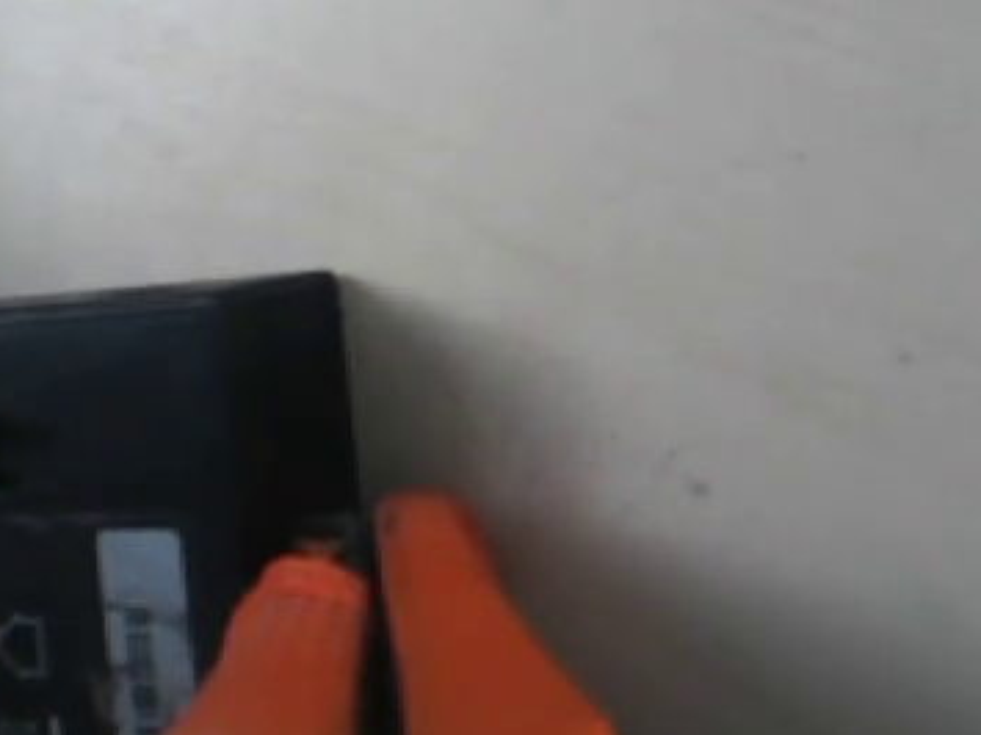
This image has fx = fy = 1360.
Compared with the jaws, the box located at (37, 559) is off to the left.
